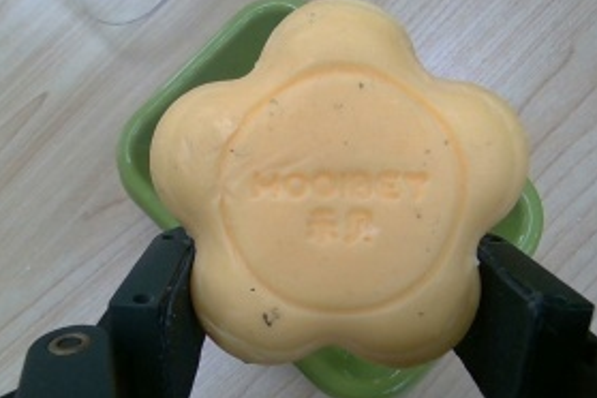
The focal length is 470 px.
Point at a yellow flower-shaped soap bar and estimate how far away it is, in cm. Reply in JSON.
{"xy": [339, 161], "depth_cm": 6.1}
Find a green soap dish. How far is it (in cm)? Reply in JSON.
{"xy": [358, 381], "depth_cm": 13.8}
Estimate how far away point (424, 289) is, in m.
0.064
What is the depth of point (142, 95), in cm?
20.2
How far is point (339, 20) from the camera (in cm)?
6.4
